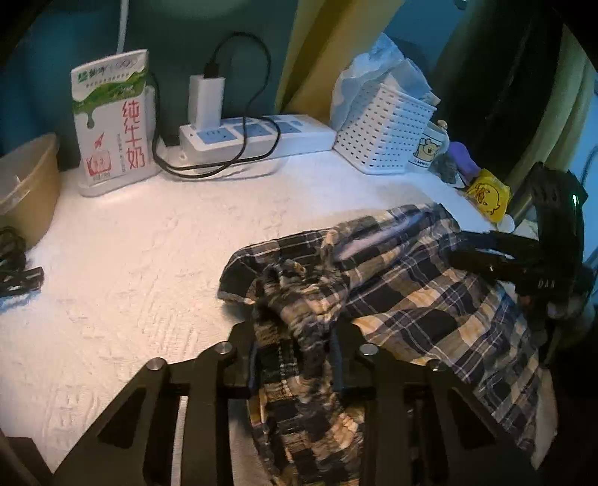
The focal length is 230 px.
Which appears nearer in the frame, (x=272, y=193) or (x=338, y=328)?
(x=338, y=328)

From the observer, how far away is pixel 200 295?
123 millimetres

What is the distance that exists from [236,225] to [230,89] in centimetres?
16.0

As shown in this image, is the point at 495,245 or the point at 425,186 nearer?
the point at 495,245

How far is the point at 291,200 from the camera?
0.652 ft

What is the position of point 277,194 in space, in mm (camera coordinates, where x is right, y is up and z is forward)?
(-18, 47, 200)

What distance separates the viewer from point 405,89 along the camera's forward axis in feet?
0.599

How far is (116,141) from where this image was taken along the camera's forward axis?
129mm

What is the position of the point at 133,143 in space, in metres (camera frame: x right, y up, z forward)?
(-0.137, 0.086, 0.141)

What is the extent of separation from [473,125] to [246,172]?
38.37 inches

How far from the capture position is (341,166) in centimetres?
26.8

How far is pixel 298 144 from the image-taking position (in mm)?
246

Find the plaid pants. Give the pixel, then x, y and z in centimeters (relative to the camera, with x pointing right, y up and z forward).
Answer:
(392, 299), at (6.1, -3.4, 13.6)

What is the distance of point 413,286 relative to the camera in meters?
0.146

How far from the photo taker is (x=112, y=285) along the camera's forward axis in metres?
0.107

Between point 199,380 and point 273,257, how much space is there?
0.075 meters

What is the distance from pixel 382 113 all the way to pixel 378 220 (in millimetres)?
155

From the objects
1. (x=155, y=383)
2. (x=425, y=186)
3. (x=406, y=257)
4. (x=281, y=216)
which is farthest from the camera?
(x=425, y=186)
